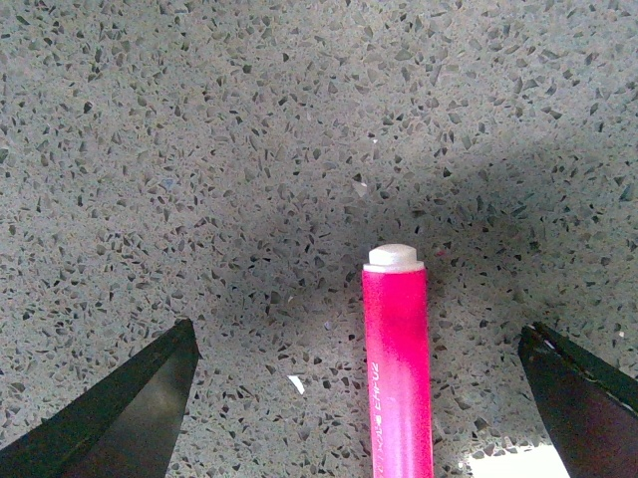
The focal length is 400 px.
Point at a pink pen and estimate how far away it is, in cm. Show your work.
Pixel: (395, 311)
Edge pixels: (368, 362), (428, 360)
Apparent size = √((428 − 368)² + (362 − 360)²) = 60 px
Actual size ≈ 1.4 cm
Distance from the camera = focal length × actual size ÷ apparent size = 400 × 1.4 ÷ 60 = 9.3 cm
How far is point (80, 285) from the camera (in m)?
0.118
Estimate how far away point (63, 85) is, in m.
0.117
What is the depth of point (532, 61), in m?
0.100
